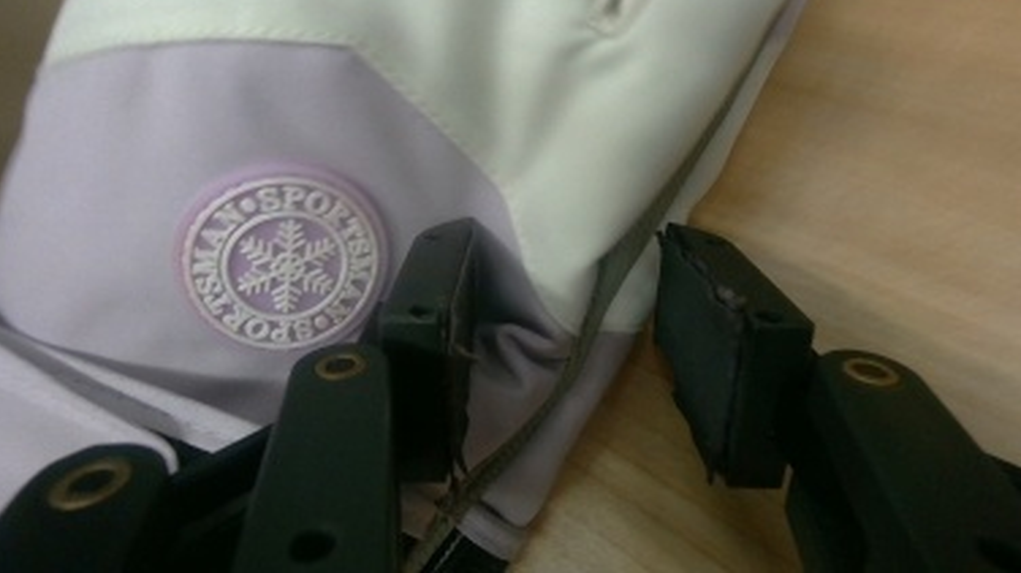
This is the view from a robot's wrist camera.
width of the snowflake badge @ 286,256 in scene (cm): 3.2
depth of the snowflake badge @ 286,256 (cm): 9.3
